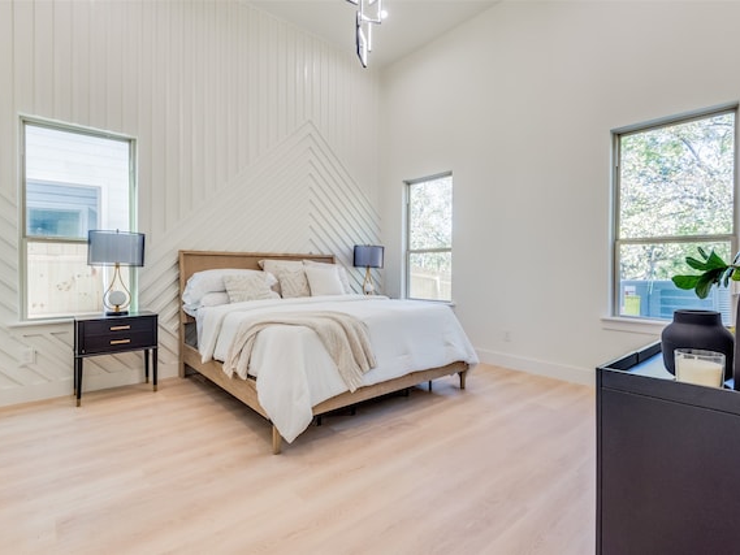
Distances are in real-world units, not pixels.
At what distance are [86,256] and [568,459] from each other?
3997 mm

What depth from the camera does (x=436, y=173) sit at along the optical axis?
4.90m

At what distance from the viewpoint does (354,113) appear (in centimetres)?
532

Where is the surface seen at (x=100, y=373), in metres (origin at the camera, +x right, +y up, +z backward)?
(-2.37, -0.85, -3.32)

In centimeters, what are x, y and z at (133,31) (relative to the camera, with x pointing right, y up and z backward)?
(-218, 226, -347)

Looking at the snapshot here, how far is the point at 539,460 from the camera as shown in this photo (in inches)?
85.7

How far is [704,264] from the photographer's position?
1.08m

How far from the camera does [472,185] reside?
448 centimetres

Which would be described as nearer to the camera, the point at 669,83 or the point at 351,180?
the point at 669,83

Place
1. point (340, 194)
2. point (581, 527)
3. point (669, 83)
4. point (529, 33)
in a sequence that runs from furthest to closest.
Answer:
point (340, 194), point (529, 33), point (669, 83), point (581, 527)

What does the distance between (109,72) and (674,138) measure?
15.9 feet

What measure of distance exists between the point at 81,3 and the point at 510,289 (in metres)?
4.76

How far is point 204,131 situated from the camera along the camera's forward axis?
3947 mm

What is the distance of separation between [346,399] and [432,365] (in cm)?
86

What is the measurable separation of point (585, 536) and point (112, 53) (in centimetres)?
475

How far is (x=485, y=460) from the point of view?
7.13 ft

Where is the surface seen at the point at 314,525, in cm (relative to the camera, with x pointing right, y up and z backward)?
(-24, -105, -161)

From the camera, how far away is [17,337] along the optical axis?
2941mm

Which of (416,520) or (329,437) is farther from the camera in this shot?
(329,437)

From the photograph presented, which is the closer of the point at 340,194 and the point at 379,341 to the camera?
the point at 379,341

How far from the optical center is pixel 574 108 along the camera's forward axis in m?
3.67

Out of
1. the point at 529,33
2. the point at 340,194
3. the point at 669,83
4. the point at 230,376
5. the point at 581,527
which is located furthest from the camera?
the point at 340,194

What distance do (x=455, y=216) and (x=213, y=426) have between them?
344cm
